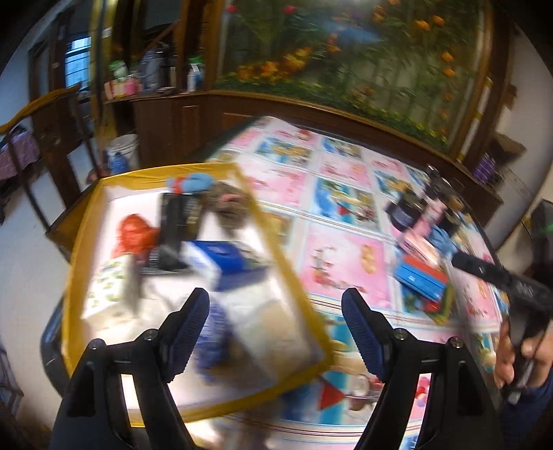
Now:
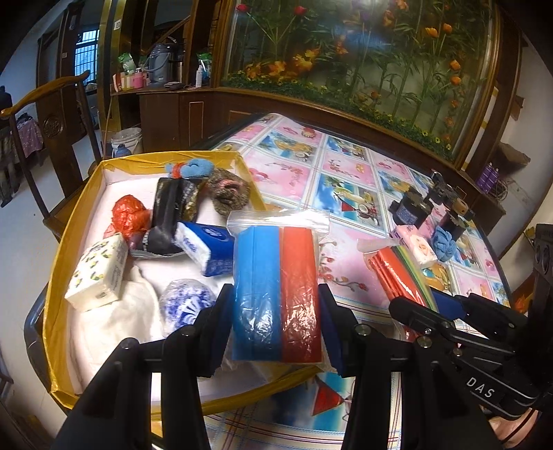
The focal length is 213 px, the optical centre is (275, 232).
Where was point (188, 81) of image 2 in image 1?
[181, 85]
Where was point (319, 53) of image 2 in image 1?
[311, 52]
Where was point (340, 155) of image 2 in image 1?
[336, 156]
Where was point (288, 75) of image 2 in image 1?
[280, 75]
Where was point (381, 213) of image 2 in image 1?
[377, 214]
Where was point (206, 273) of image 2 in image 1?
[215, 289]
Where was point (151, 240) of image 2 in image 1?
[160, 258]
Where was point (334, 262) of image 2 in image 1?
[333, 267]
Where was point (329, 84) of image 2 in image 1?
[322, 82]
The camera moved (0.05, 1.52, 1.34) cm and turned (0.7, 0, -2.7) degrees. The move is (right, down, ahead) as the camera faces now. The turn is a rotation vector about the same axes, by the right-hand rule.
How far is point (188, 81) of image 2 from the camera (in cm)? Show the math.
Match in image 1: (181, 85)
Lens distortion: too large to triangulate
Estimated depth ≈ 116.3 cm
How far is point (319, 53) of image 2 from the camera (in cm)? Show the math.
Match in image 1: (311, 52)
Lens distortion: too large to triangulate
Estimated depth ≈ 94.1 cm
